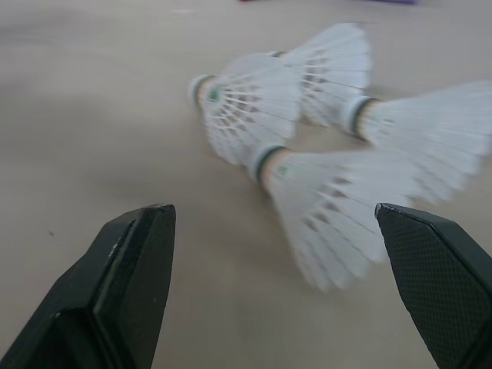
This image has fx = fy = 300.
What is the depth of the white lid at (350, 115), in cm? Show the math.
Real span ≈ 2.3 cm
Edges: (344, 129), (360, 95)
Span in pixels = √((360 - 344)² + (129 - 95)²) = 38 px
Depth = focal length × real span / span in pixels = 300 × 2.3 / 38 = 18.2 cm
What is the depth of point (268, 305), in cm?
11.2
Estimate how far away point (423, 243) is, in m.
0.076
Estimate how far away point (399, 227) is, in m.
0.088
